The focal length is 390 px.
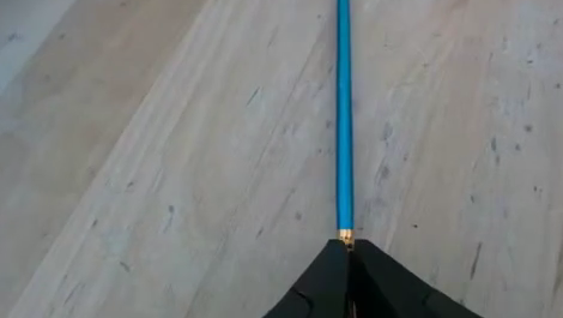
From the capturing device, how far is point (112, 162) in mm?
96

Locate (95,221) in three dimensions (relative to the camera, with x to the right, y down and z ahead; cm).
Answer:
(-4.3, 1.5, 9.3)

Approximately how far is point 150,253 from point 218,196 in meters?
0.020

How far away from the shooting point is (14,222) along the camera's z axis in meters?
0.094

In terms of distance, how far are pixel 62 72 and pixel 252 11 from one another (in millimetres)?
51

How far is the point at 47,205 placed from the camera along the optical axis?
0.095 metres

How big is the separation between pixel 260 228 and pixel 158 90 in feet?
0.142

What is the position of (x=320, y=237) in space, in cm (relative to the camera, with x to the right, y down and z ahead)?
(0.9, 1.8, 8.7)

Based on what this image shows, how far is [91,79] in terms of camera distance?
10.4 centimetres

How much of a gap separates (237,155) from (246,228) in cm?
1.8

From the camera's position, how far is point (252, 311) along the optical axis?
8.4 cm

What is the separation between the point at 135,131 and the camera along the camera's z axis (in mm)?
98

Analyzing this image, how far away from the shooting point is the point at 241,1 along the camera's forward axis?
105 millimetres

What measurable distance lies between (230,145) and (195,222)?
0.065 ft

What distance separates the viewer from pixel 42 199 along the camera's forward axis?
0.095 meters

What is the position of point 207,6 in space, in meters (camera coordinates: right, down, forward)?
(-0.019, -0.040, 0.106)

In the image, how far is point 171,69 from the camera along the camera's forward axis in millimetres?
102
